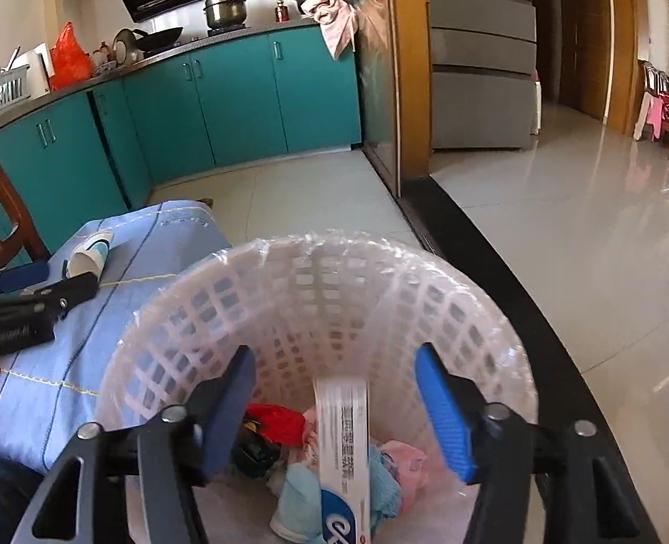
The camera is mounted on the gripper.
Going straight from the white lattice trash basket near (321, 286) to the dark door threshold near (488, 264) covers 30.9 in.
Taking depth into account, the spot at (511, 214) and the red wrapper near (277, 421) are 47.8 in apart.
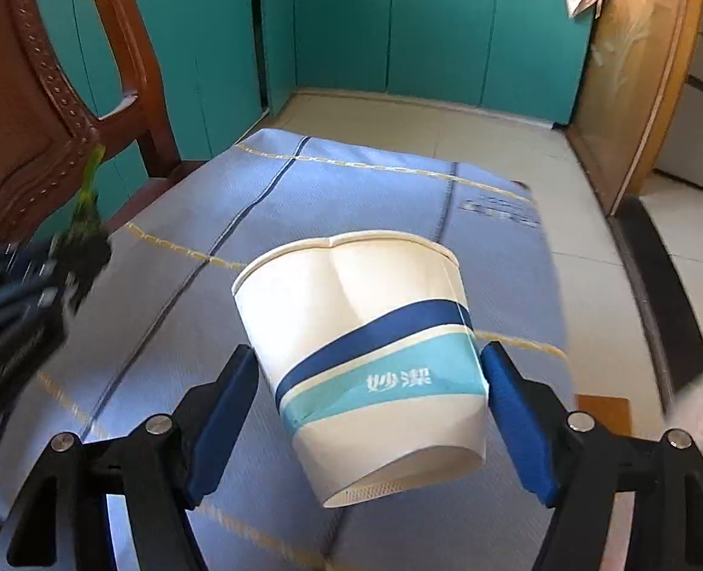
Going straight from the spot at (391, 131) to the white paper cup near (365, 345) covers 52.8 in.
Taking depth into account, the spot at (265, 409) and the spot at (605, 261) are 40.3 in apart.
